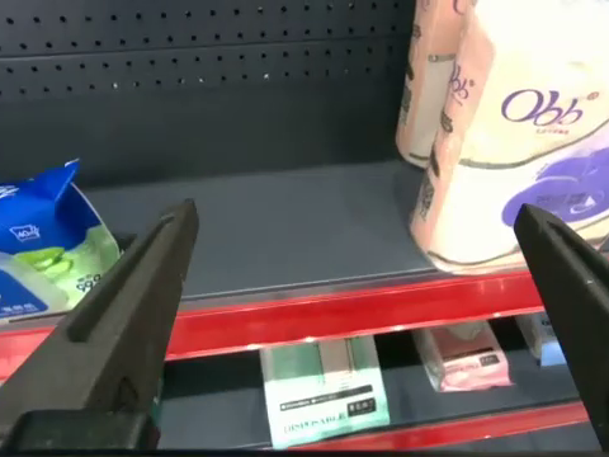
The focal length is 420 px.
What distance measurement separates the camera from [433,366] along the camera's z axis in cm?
64.8

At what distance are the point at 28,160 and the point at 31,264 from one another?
8.18 inches

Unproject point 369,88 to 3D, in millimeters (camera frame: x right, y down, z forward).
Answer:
(77, -161, 484)

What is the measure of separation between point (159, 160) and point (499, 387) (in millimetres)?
599

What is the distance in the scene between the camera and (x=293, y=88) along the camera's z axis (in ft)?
1.59

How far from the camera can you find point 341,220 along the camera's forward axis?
0.35 m

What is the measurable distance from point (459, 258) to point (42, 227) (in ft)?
0.87

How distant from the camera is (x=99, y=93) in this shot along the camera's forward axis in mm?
481

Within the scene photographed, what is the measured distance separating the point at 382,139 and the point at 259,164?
0.420ft

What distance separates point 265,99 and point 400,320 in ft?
0.95

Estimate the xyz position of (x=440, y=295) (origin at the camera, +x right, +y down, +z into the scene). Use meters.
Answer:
(0.105, 0.051, 0.316)

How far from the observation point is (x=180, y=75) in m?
0.47

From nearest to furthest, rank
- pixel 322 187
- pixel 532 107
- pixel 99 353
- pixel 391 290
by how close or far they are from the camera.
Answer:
1. pixel 99 353
2. pixel 532 107
3. pixel 391 290
4. pixel 322 187

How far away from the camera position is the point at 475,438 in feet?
1.98

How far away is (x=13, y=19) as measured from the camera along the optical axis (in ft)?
1.39

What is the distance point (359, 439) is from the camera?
0.60 metres

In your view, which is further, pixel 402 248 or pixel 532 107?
pixel 402 248

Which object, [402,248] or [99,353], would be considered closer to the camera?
[99,353]

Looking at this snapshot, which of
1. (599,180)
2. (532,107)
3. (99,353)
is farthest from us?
(599,180)

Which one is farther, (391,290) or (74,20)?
(74,20)

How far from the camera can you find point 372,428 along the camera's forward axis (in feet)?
1.99

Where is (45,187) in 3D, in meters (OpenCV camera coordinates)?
(-0.144, -0.023, 0.244)

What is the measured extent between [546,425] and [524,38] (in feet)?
2.11
